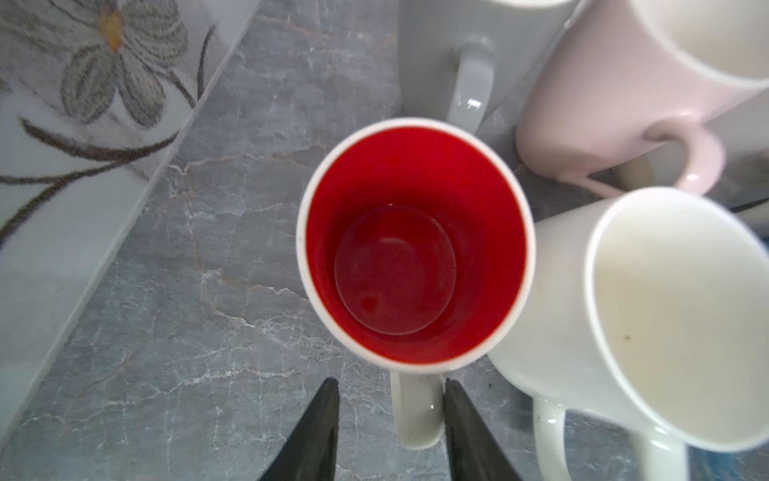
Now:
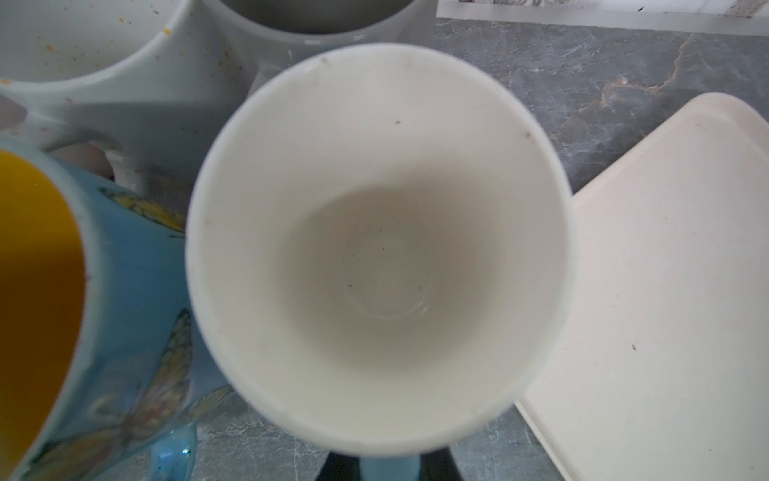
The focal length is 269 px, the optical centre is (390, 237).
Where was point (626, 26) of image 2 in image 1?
out of view
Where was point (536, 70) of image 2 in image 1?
out of view
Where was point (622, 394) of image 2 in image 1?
out of view
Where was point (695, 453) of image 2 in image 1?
out of view
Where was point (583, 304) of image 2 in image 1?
out of view
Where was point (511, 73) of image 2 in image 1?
out of view
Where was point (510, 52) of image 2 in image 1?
out of view
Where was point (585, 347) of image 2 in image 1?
out of view
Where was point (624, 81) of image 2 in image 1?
out of view
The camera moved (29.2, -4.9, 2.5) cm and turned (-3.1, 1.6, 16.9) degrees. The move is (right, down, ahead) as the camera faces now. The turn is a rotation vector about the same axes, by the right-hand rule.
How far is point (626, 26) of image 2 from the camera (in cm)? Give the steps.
Match in image 1: out of view, so can't triangulate
Depth by eye ≈ 23.2 cm
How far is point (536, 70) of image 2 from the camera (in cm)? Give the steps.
Match in image 1: out of view, so can't triangulate
Depth by eye ≈ 21.5 cm
